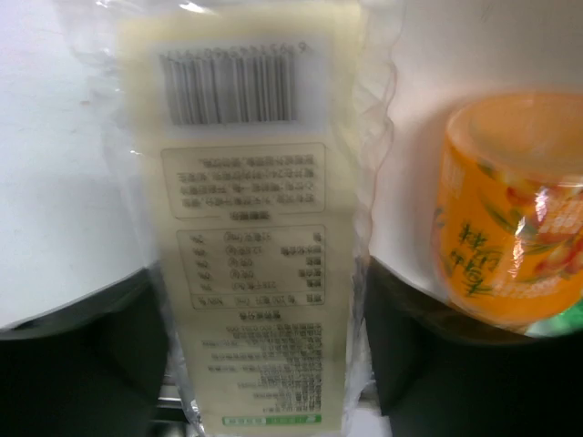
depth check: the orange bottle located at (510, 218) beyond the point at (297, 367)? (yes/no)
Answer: No.
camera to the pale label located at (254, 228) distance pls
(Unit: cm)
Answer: 11.7
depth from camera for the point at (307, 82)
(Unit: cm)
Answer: 10.3
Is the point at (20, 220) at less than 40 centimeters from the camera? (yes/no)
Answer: Yes.
